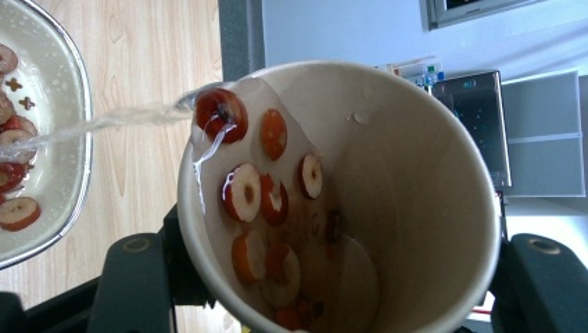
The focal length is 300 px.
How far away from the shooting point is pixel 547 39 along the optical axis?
1.217m

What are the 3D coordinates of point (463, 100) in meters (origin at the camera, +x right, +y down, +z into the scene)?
(0.924, -0.357, 1.620)

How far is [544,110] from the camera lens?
1.634 m

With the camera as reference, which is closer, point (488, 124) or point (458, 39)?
point (458, 39)

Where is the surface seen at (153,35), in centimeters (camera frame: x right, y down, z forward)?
(-17.9, -16.8, 38.3)

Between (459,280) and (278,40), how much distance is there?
1.725 m

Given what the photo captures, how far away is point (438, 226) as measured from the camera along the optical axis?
90 mm

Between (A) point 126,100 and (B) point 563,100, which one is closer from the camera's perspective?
(A) point 126,100

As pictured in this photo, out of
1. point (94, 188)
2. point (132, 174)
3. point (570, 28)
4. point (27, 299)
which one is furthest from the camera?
point (570, 28)

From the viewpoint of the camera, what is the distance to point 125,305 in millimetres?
52

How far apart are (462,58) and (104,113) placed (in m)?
1.490

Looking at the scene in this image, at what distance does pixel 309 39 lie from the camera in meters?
1.544

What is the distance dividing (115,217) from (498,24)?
1.464m

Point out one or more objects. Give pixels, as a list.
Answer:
- paper cup (347, 201)

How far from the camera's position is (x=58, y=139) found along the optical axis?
0.598ft

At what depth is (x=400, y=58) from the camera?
1.357 metres

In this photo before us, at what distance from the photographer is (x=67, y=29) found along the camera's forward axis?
0.294 m

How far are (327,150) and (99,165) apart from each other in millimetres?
280
